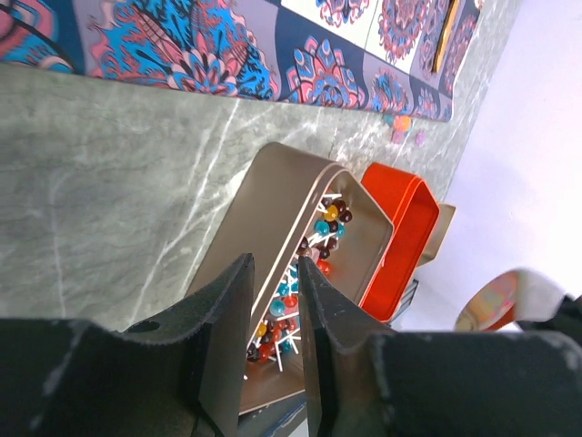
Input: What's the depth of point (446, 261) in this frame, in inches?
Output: 35 inches
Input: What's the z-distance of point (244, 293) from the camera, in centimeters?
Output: 12 centimeters
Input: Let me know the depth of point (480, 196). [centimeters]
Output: 83 centimeters
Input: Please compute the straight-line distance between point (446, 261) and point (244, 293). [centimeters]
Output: 88 centimeters
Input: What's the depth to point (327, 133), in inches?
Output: 12 inches
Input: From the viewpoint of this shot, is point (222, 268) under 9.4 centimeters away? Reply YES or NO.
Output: NO
